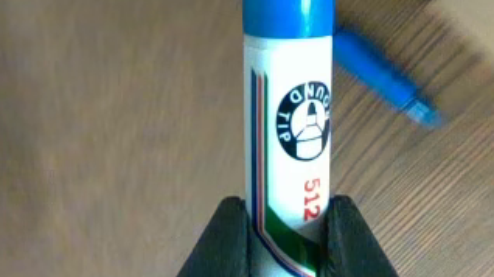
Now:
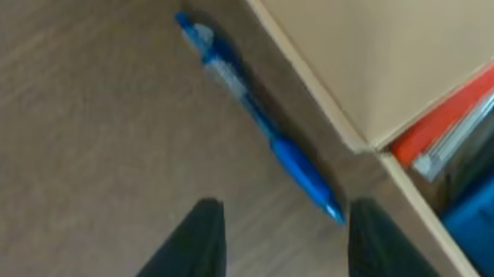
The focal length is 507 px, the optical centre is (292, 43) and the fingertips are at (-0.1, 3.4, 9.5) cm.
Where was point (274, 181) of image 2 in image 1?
[338, 89]
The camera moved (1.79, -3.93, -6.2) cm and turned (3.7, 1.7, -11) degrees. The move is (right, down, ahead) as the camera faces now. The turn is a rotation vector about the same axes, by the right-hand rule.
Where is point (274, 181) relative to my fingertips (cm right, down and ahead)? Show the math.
In image 1: (338, 89)
Lens distortion: small
With the camera's turn undone = (338, 89) rotated by (-3.7, -1.7, 11) degrees = (310, 129)
Disparity in y = 129 − 181 = -52 px
Pixels from centre = 129 − 43 = 86 px
Depth = (focal length × move down − pixels from centre × move ahead) ÷ disparity = (507 × (-3.93) − 86 × (-6.2)) ÷ (-52) = (-1992.51 − (-533.2)) ÷ (-52) = -1459.31 ÷ (-52) = 28.1 cm
Right of the camera = (x − centre x) × depth ÷ focal length = (274 − 292) × 28.1 ÷ 507 = -1.0 cm
Down from the camera = (y − centre y) × depth ÷ focal length = (181 − 43) × 28.1 ÷ 507 = 7.6 cm
Offset = (right, down, depth) − fingertips = (-1.0, 7.6, 28.1) − (-0.1, 3.4, 9.5) = (-0.9, 4.2, 18.6) cm
If I closed now, would that point be between the fingertips? no
